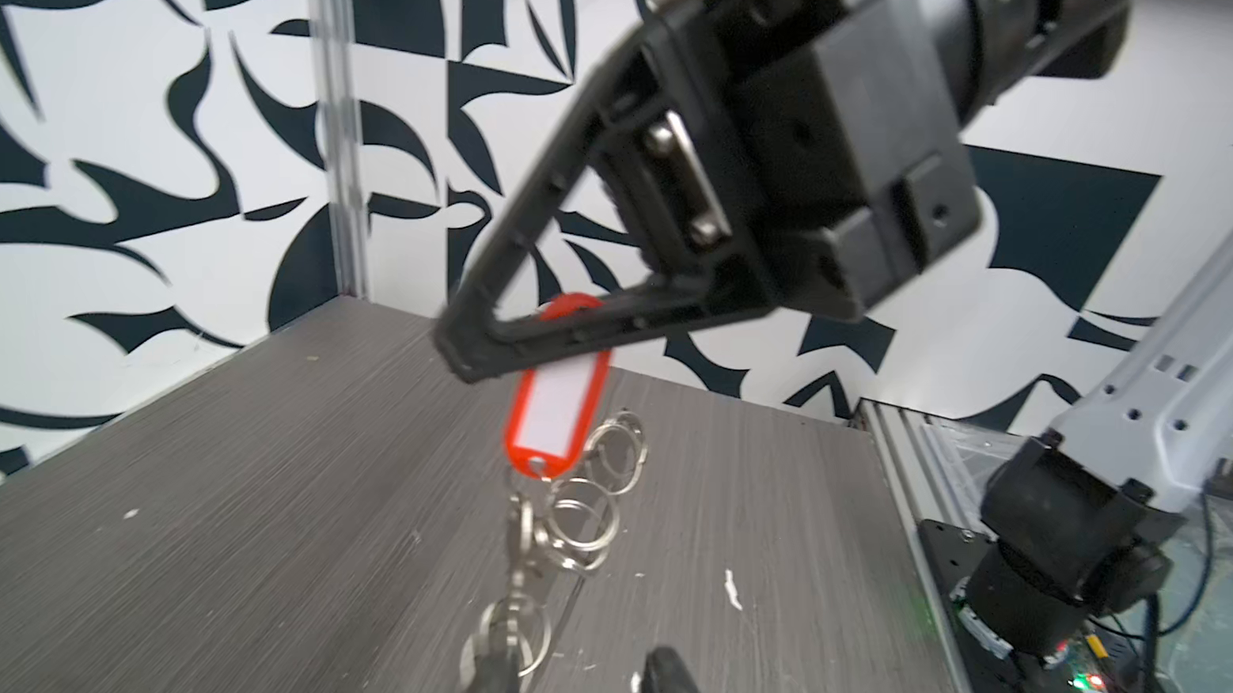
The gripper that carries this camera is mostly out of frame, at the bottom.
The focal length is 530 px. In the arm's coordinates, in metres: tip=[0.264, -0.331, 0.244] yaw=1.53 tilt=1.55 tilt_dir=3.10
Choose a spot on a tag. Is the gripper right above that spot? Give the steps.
Tag: at (559, 391)
Where the gripper would land: below the image
Gap right in the image ~ -0.005 m
Gap up in the image ~ 0.063 m
Image right, in the arm's axes = (cos(yaw), sin(yaw)) = (cos(1.53), sin(1.53)) = (0.041, 0.999)
Image up, in the arm's axes = (-sin(yaw), cos(yaw)) = (-0.999, 0.041)
Move = gap right * image right + gap up * image up = -0.005 * (0.041, 0.999) + 0.063 * (-0.999, 0.041) = (-0.063, -0.002) m
Target = tip + move = (0.264, -0.331) + (-0.063, -0.002) = (0.201, -0.333) m
Distance to move = sqrt((-0.063)**2 + (-0.002)**2) = 0.063 m
Lined up (within 0.02 m)? 0.063 >= 0.02, so no
